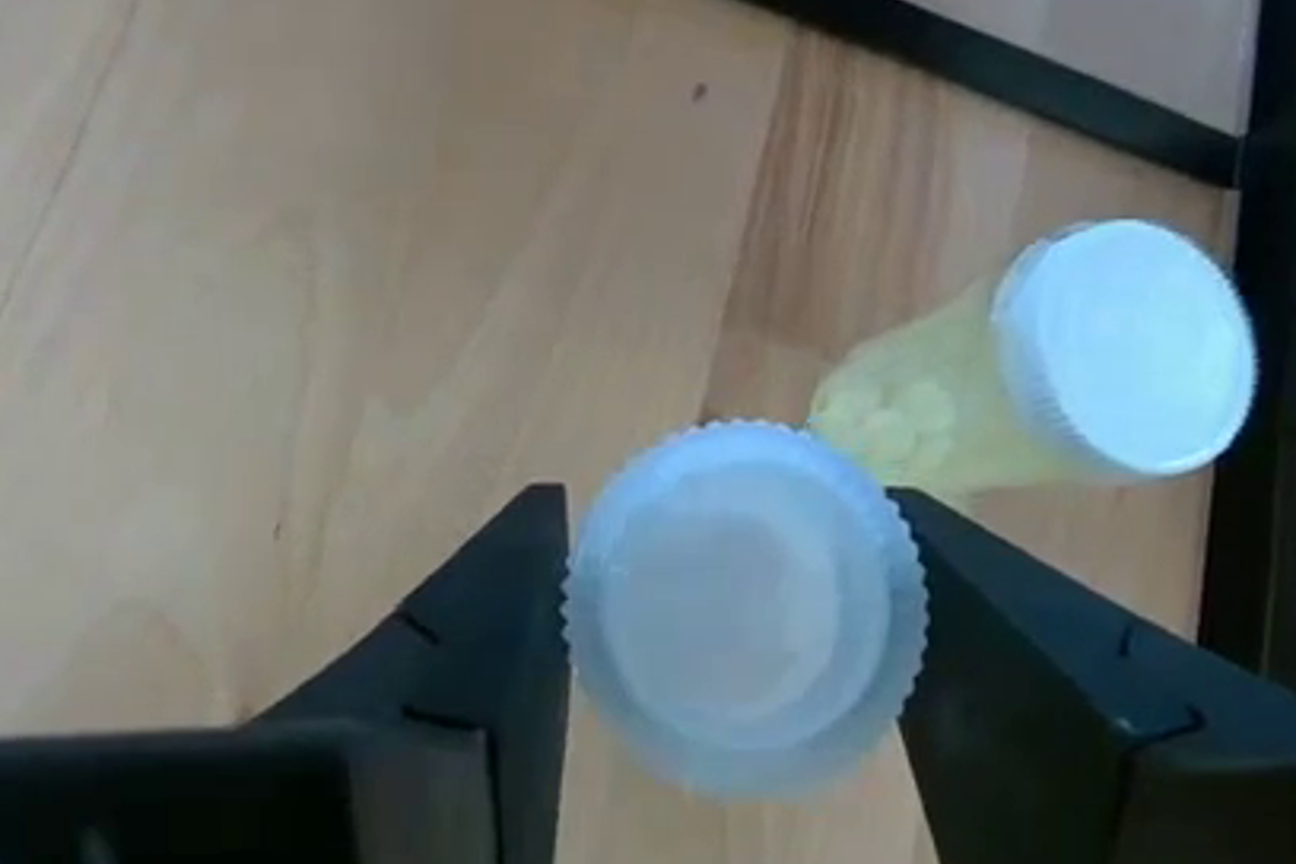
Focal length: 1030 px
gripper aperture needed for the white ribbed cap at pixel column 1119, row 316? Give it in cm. I'd say 2.6 cm.
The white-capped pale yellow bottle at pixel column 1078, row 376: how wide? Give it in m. 0.023 m, roughly.
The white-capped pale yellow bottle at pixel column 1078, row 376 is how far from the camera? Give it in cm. Maybe 10.3 cm.
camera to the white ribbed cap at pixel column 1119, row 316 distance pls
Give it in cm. 10.5 cm from the camera.
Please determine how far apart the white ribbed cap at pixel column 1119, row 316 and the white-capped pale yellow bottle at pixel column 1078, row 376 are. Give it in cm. Roughly 0.8 cm.
